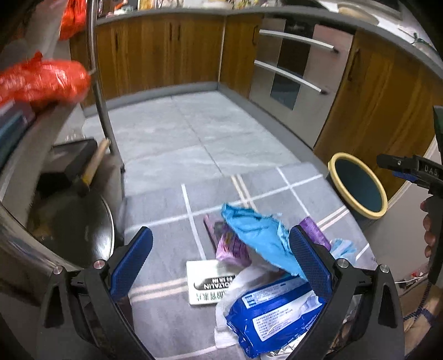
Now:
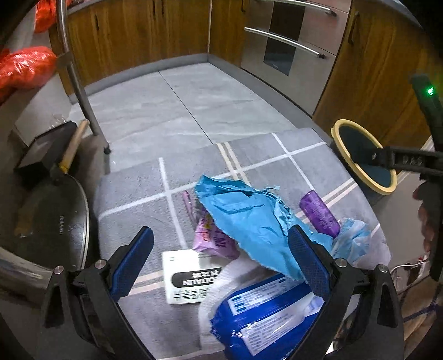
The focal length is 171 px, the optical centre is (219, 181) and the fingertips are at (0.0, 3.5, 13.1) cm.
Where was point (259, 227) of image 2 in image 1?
[267, 242]
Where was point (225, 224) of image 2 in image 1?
[244, 239]
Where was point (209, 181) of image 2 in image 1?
[228, 207]
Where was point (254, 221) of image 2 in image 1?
[263, 238]
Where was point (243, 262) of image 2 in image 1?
[254, 270]
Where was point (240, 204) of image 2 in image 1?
[252, 225]
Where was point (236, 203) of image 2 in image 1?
[249, 225]
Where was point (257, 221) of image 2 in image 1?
[265, 238]
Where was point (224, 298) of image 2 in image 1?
[237, 298]
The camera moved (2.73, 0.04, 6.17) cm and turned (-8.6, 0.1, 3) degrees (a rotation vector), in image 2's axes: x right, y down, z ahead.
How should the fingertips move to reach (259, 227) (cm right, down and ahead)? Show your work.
Same point in image 1: (267, 242)
Lens distortion: too large to triangulate
Estimated depth ≈ 16.4 cm
Right of the camera ≈ 4.0 cm
Down from the camera ≈ 4.6 cm
Offset = (right, down, depth) − fingertips = (4.0, 4.6, 16.4) − (0.0, 3.5, 13.1) = (4.0, 1.1, 3.3) cm
Is that point where the fingertips would close? no
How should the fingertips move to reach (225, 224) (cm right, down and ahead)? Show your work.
Same point in image 1: (244, 239)
Lens distortion: too large to triangulate
Estimated depth ≈ 14.2 cm
Right of the camera = (x − centre x) × depth / focal length = (225 − 219) × 14.2 / 171 = 0.5 cm
Down from the camera = (y − centre y) × depth / focal length = (224 − 181) × 14.2 / 171 = 3.6 cm
Offset = (right, down, depth) − fingertips = (0.5, 3.6, 14.2) − (0.0, 3.5, 13.1) = (0.5, 0.1, 1.1) cm
Is that point where the fingertips would close? maybe
